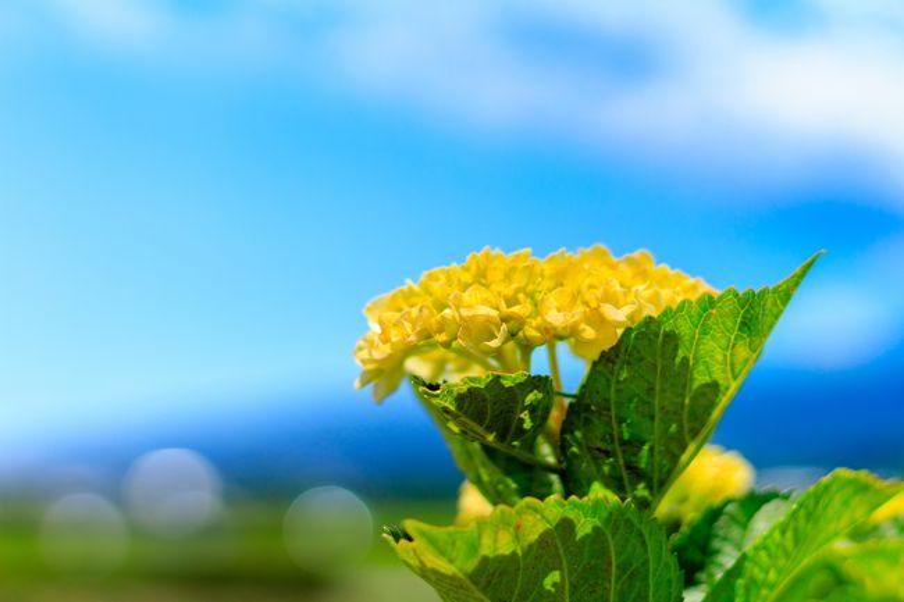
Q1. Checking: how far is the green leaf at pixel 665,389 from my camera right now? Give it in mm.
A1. 639 millimetres or so.

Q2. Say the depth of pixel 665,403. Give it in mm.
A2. 641 millimetres or so.

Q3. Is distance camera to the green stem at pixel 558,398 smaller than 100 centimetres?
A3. Yep.

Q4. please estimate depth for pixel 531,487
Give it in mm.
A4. It's roughly 671 millimetres from the lens.

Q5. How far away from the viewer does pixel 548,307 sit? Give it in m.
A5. Its depth is about 0.643 metres.

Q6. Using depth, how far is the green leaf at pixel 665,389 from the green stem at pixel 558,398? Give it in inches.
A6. Just about 2.2 inches.

